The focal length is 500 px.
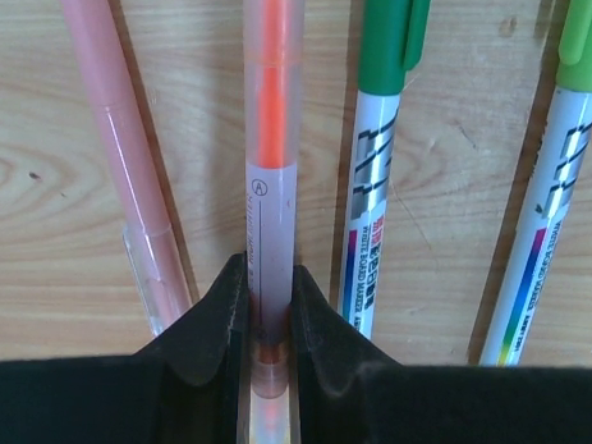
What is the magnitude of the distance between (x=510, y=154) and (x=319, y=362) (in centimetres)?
8.4

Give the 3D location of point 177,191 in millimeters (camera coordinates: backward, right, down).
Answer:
(-140, -34, -9)

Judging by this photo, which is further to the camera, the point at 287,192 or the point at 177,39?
the point at 177,39

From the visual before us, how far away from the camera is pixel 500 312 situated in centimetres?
14.7

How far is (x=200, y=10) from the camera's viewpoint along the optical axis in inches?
4.53

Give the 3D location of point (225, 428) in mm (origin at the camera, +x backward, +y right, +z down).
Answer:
(-64, -9, 26)

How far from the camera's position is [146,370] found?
0.124 feet

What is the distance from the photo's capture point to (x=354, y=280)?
5.55 inches

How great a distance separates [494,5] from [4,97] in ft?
0.41

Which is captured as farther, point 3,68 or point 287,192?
point 3,68

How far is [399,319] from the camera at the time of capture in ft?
0.53

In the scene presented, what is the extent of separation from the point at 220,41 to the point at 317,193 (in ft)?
0.16

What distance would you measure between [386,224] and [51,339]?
122 mm

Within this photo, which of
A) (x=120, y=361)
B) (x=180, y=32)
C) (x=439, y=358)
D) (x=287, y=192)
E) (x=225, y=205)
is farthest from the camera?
(x=439, y=358)

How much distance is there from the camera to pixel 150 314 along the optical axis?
0.16 m

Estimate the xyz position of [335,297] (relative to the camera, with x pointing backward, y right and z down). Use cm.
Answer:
(-15.6, 1.2, 2.3)

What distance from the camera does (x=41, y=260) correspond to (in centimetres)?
15.4

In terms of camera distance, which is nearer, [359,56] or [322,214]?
[359,56]

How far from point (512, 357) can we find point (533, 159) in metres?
0.06

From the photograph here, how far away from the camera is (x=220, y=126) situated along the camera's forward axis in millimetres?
130

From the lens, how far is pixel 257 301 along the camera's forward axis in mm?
112

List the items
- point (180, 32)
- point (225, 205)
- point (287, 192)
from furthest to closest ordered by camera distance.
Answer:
point (225, 205) → point (180, 32) → point (287, 192)

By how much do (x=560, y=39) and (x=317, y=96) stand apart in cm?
5.5
